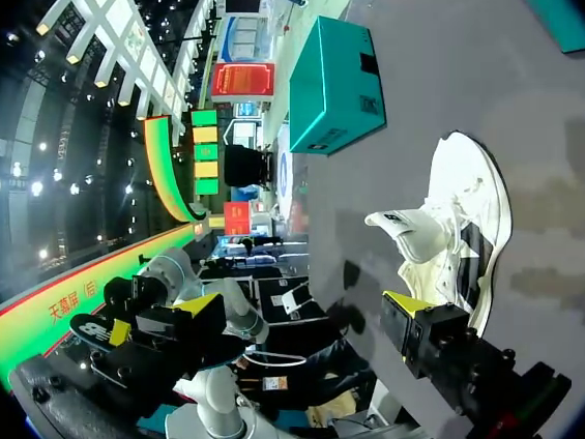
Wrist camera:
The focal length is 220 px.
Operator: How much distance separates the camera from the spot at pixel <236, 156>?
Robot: 21.2 ft
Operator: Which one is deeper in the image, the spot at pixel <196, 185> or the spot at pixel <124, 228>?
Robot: the spot at pixel <196, 185>
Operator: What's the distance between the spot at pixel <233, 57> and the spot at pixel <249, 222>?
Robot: 19.2 ft
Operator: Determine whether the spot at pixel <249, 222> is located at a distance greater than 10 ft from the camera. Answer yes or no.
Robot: yes
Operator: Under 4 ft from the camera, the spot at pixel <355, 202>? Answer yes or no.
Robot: yes
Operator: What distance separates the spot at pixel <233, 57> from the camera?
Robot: 19.3 ft
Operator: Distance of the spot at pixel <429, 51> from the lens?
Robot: 0.8 ft
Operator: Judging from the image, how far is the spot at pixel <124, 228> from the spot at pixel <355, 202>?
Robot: 24.1 ft
